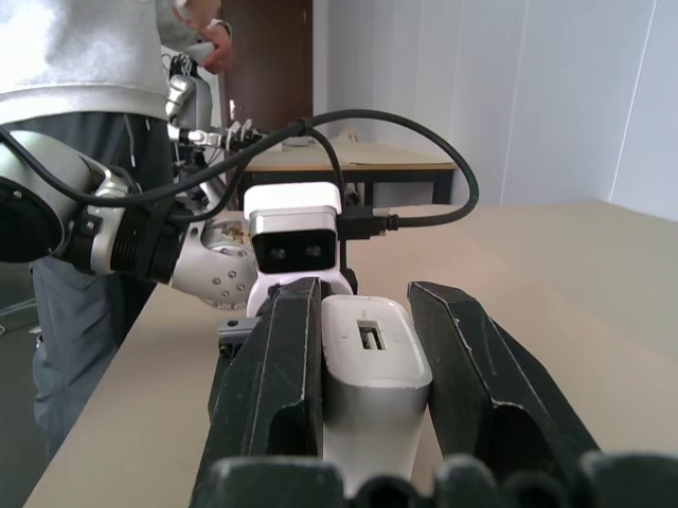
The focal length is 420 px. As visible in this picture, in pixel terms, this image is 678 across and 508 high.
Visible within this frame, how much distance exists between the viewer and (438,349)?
3.14 inches

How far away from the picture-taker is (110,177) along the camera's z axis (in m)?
0.285

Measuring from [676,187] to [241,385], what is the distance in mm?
912

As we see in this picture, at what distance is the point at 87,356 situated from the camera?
2.641 ft

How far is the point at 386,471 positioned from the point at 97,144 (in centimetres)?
87.5

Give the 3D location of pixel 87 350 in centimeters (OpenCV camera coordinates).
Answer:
(-47.7, 18.9, 80.3)

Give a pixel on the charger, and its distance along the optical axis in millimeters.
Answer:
[371,365], 82 millimeters

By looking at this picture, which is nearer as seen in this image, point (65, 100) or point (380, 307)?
point (380, 307)

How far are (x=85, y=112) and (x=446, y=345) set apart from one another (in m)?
0.885

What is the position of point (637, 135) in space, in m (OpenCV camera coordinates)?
(0.581, -0.225, 0.791)

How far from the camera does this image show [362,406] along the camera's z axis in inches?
3.09

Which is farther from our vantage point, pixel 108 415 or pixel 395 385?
pixel 108 415

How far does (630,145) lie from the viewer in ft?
2.645

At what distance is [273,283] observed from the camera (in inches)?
9.18

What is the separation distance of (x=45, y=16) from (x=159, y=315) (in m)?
0.675

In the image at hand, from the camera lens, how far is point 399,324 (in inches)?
3.82

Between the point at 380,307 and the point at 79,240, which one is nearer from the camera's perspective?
the point at 380,307

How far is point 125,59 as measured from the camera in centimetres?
79.1
